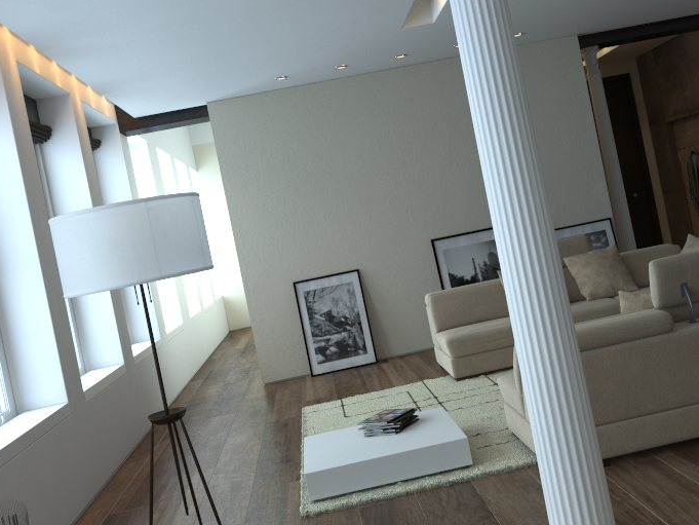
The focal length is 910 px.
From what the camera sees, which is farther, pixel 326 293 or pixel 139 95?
pixel 326 293

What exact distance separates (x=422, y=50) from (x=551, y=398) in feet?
22.3

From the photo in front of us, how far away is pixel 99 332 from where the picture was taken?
7824 mm

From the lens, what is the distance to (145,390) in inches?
333

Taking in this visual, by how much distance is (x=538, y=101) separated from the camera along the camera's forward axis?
964 cm

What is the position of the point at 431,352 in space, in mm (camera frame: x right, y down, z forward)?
(850, 930, 9400)

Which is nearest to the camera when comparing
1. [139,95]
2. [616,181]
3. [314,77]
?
[139,95]

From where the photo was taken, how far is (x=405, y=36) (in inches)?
316

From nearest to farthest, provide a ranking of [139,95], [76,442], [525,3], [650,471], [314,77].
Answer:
[650,471] → [76,442] → [525,3] → [139,95] → [314,77]

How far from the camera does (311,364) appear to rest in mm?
9435

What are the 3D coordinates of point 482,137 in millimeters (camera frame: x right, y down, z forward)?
(377, -354, 2546)

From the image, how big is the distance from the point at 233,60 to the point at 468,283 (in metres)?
3.51

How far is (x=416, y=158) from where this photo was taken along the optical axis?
378 inches

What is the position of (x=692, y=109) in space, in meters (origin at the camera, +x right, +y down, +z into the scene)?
(4.31, -1.92, 11.22)

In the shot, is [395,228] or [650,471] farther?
[395,228]

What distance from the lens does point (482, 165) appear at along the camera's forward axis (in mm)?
2582

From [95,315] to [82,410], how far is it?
1.67 metres

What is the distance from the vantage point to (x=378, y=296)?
9.61 metres

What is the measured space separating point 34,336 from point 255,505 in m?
1.92

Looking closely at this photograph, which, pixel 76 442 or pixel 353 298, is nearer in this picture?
pixel 76 442

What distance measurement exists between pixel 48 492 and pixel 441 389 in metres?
3.14

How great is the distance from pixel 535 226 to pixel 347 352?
7.03m

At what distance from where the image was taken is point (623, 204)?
10135 millimetres
